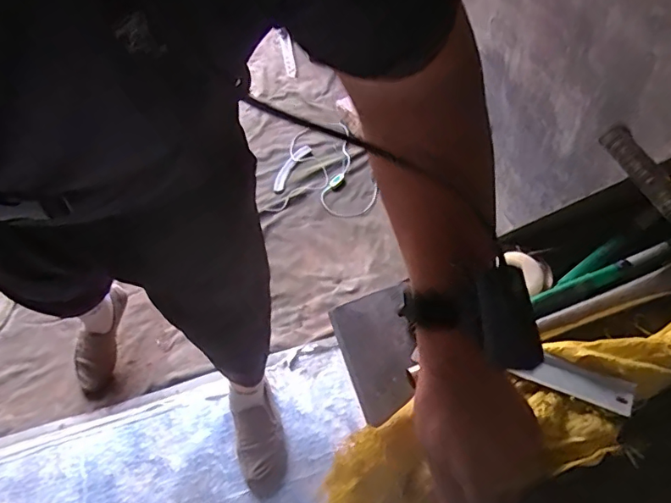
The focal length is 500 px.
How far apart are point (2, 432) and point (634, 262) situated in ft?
4.191

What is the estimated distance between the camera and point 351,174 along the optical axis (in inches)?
59.35

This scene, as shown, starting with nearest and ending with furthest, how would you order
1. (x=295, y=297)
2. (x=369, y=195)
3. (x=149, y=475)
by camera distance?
(x=149, y=475) < (x=295, y=297) < (x=369, y=195)

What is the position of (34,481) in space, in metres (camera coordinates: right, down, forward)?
(-0.630, 0.481, 1.041)

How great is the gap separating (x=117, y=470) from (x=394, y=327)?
81.5 cm

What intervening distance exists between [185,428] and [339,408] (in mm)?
337

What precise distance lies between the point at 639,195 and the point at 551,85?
1.314 feet

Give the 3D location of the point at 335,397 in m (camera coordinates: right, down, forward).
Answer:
(-0.001, 0.325, 1.105)

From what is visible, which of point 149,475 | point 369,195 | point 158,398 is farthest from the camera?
point 369,195

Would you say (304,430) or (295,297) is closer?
(304,430)

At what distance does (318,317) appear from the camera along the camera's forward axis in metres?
1.230

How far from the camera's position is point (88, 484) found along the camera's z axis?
1.034m

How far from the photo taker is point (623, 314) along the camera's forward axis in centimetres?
52.2

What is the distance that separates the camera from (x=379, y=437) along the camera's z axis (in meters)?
0.422

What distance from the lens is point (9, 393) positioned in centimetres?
115.9

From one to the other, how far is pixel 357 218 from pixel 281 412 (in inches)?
22.90

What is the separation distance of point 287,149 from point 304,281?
0.495 m

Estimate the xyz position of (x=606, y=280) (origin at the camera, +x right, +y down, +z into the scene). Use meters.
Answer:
(0.290, 0.031, 0.533)

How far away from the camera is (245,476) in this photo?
1026 mm

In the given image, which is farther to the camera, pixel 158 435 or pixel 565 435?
pixel 158 435

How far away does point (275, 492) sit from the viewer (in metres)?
0.991

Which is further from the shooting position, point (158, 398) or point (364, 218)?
point (364, 218)

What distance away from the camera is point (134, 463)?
3.456ft
